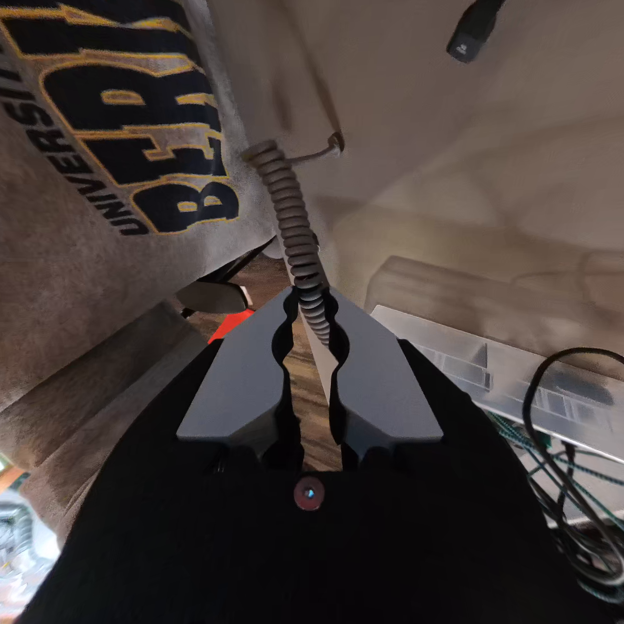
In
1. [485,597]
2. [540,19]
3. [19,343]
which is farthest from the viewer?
[19,343]

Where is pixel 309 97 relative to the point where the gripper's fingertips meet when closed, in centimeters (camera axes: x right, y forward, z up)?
(-0.2, 7.8, 17.6)

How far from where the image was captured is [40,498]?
0.672 ft

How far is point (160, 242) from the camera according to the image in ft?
0.807

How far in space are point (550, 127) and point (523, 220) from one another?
0.212 feet

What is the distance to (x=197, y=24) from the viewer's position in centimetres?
22.3

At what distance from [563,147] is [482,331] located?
0.610 ft

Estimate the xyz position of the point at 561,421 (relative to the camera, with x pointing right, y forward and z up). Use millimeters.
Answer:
(218, 228, -95)

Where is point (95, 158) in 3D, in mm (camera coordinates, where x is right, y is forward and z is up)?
(-162, 195, 114)

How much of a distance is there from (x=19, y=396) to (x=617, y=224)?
461mm

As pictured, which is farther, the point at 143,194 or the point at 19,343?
the point at 143,194

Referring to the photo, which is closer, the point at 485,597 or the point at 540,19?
the point at 485,597

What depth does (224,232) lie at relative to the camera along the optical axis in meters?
0.302

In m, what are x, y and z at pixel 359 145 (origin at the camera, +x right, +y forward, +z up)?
(0.043, 0.238, 0.151)

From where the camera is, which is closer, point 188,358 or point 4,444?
point 4,444

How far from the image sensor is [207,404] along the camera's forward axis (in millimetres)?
72

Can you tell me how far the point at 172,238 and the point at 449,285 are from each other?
29.0 cm

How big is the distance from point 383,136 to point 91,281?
27.1 cm

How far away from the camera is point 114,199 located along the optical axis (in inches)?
8.28

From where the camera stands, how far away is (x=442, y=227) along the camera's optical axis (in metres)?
0.251

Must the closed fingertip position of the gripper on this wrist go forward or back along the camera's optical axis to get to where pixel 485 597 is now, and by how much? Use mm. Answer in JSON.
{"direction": "back", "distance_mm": 115}

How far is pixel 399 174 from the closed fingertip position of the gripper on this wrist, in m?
0.161

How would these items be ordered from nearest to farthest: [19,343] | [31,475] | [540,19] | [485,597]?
1. [485,597]
2. [540,19]
3. [19,343]
4. [31,475]

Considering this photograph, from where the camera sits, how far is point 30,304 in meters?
0.184

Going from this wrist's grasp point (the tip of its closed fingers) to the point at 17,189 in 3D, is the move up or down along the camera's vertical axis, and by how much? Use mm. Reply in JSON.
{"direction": "up", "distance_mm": 66}

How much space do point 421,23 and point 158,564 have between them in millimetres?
285

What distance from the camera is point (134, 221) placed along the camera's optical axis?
225mm
